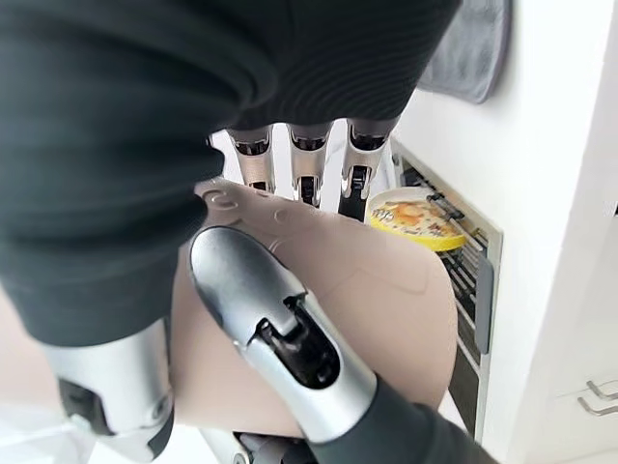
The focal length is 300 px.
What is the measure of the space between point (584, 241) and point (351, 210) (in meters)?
0.283

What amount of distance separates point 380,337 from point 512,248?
0.336 metres

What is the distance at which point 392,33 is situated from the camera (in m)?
0.061

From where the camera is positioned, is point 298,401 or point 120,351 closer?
point 120,351

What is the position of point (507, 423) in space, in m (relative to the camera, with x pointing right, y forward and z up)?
(0.411, 0.588, -0.336)

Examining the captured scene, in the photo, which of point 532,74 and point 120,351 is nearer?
point 120,351

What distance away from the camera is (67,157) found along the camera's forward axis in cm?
4.2

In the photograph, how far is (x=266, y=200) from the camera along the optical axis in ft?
0.420

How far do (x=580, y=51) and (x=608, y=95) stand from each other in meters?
0.039

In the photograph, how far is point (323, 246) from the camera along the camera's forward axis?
0.384 ft

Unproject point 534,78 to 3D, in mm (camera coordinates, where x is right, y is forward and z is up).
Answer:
(205, 258, 145)

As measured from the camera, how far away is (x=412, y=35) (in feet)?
0.206

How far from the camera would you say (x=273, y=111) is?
0.259ft

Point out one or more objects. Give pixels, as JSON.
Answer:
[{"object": "cup", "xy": [386, 319]}]

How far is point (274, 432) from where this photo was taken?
11.5 cm

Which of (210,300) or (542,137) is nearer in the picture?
(210,300)

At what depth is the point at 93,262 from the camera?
5.1 centimetres

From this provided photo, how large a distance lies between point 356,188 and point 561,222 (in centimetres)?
24.0
